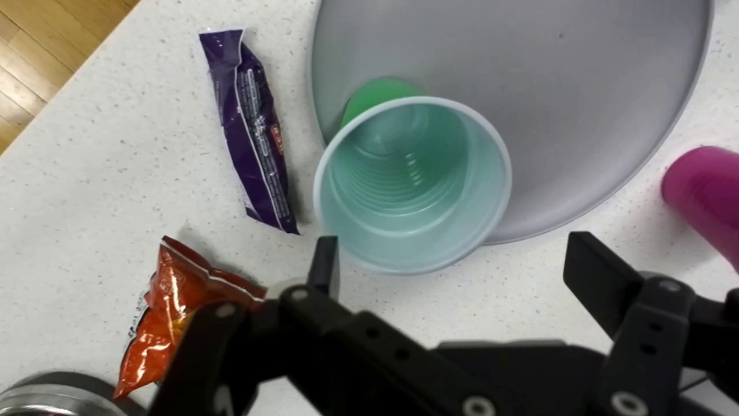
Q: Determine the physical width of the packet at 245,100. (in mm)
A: 36 millimeters
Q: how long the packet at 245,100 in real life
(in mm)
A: 134 millimeters
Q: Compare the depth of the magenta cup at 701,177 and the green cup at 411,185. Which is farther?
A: The magenta cup
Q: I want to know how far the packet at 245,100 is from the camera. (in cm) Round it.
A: 26 centimeters
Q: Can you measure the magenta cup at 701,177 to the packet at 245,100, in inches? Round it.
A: 13 inches
